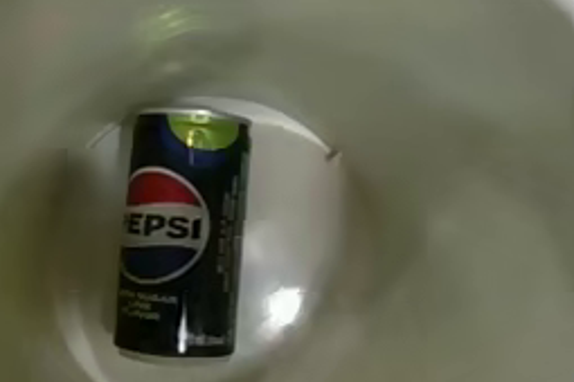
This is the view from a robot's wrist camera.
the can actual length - 10.0 centimetres
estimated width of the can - 5.0 centimetres
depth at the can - 35.7 centimetres
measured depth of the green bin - 27.2 centimetres
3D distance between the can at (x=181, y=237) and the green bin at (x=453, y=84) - 13.5 centimetres
